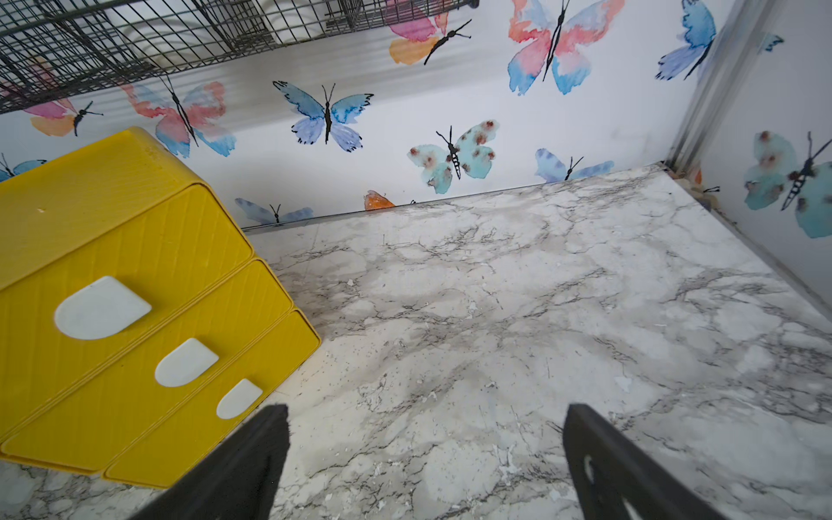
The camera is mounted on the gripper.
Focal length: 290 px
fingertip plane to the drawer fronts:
3.6 in
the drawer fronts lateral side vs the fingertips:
Left
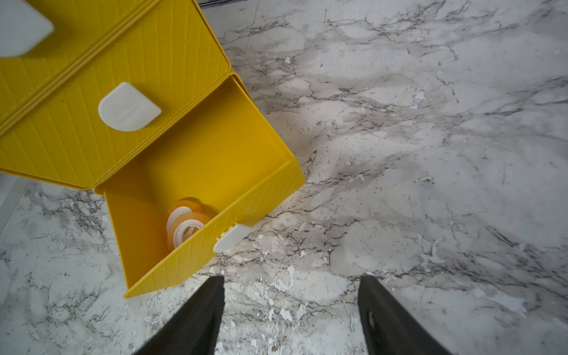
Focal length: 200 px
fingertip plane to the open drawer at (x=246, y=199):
3.2 in
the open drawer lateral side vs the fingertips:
Left
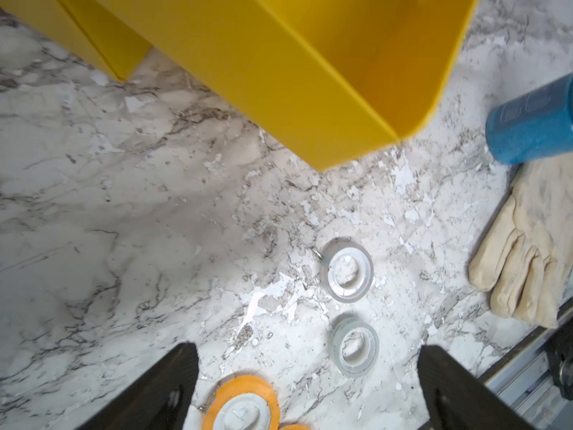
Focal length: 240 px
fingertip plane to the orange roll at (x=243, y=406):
1.5 in
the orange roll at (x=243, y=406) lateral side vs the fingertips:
Left
